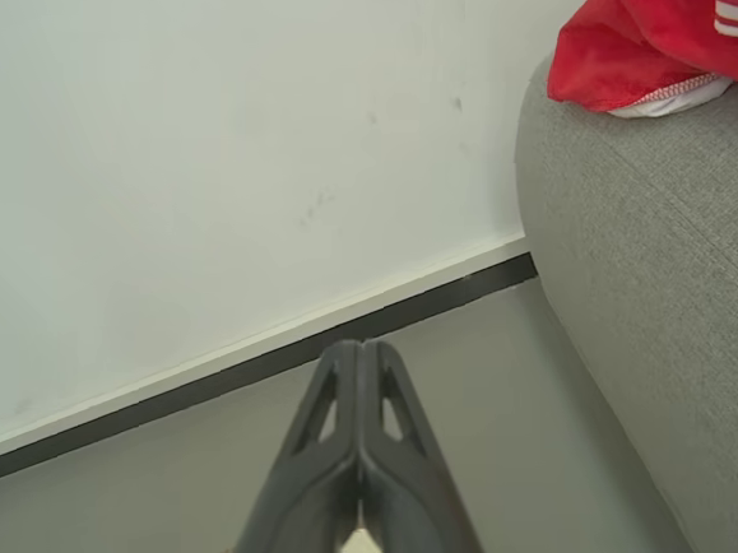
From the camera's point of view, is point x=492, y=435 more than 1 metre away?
no
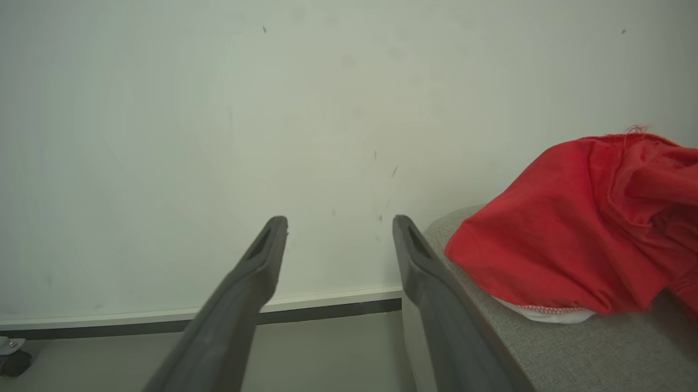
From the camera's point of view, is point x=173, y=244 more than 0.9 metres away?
no
